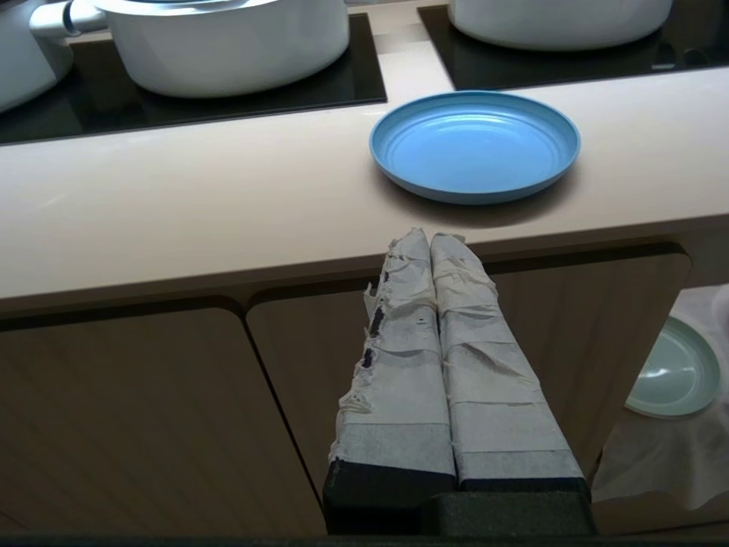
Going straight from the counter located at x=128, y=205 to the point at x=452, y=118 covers 343 millimeters.
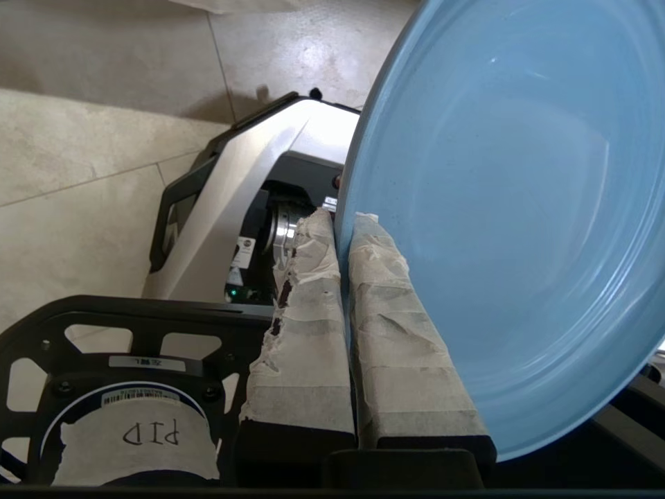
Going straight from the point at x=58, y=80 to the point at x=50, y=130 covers 93 millimeters.
